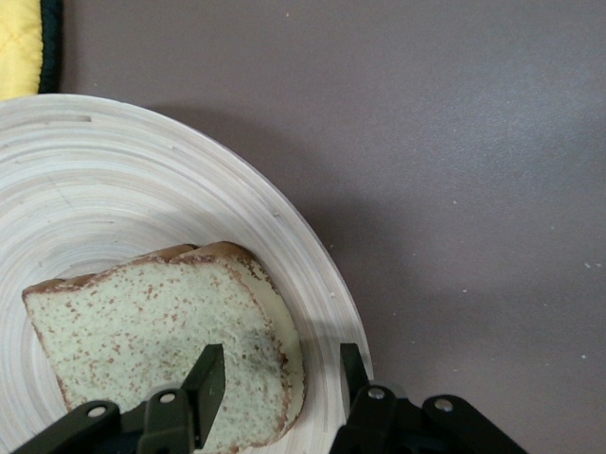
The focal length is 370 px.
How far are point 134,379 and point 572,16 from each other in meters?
0.276

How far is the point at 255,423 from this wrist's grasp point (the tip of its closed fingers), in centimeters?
3.6

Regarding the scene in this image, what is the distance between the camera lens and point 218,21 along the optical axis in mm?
197

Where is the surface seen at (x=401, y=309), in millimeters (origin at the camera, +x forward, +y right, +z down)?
(195, 52, 43)

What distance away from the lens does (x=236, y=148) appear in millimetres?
203

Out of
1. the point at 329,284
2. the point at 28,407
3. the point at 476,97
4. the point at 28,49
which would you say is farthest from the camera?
the point at 28,407

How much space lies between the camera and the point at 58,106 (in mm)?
168

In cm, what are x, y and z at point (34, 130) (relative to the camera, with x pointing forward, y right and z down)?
(17.6, -13.1, -4.7)

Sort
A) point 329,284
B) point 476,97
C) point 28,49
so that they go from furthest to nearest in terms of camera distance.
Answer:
point 28,49
point 476,97
point 329,284

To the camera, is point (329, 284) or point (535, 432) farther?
point (535, 432)

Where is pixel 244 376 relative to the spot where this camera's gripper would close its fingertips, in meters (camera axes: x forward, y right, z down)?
(0.006, -0.017, 0.009)

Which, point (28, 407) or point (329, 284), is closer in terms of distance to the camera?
point (329, 284)

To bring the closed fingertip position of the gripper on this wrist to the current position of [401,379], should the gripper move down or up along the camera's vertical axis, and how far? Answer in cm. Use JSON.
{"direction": "down", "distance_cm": 2.3}

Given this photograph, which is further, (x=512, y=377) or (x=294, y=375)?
(x=512, y=377)

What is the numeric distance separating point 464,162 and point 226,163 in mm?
116

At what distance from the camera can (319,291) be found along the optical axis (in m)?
0.160

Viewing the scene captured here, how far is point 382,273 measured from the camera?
19.5cm

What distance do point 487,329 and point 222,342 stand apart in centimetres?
13.4

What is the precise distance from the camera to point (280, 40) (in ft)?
0.632

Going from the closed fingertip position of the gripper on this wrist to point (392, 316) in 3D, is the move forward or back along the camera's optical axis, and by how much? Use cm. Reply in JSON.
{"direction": "forward", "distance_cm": 3.3}

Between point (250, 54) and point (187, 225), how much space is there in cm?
9.8

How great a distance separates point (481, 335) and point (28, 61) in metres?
0.287

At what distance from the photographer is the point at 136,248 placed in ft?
0.668

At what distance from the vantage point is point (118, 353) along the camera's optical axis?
18.7 cm

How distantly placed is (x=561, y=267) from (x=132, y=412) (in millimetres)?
197

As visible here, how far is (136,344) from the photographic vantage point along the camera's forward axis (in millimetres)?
184

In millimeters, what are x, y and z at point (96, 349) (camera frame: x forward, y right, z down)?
(190, -110, 63)
